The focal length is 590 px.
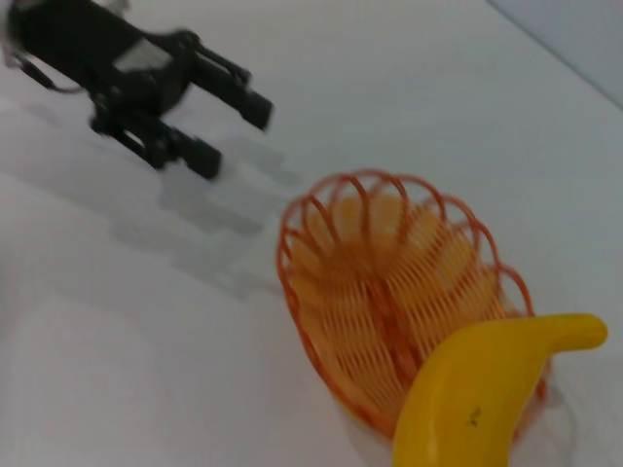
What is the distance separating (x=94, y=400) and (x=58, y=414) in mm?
18

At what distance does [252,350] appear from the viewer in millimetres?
333

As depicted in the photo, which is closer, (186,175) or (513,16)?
(186,175)

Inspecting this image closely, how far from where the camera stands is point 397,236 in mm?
373

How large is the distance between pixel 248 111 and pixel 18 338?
0.186m

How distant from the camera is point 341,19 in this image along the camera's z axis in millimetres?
605

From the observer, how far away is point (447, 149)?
0.457 m

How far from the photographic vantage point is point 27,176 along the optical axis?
437 mm

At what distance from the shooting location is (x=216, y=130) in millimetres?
475

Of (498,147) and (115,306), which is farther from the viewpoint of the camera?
(498,147)

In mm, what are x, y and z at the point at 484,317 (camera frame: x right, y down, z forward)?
(92, 46, 325)

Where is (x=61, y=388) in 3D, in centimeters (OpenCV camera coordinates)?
(-13.6, 8.2, 31.7)

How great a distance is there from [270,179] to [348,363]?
0.554 feet

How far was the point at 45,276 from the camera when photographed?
37.0cm

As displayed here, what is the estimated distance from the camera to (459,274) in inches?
13.58

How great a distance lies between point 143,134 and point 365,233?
0.479ft
